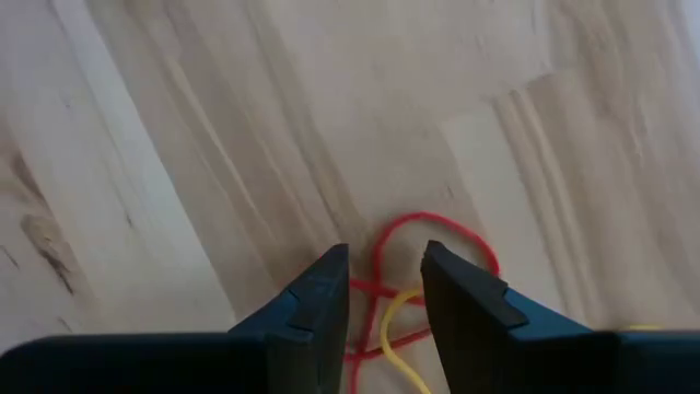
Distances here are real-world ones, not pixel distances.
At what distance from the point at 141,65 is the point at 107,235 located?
0.195ft

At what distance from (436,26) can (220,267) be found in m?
0.11

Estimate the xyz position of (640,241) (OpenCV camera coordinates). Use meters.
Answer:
(0.091, 0.014, 0.114)

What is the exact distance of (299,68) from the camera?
0.11m

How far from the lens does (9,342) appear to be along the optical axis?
129 mm

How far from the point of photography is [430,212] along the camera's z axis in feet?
0.38

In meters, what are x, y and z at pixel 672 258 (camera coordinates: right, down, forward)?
(0.102, 0.020, 0.114)

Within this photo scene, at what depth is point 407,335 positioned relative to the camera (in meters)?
0.12

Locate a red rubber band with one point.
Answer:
[440,232]

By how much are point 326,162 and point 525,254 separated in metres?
0.07

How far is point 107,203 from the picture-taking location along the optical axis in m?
0.12

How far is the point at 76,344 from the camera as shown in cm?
3.4

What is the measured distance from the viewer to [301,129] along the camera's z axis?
0.380 feet

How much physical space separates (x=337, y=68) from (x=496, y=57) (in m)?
0.05

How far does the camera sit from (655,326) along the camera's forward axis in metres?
0.12
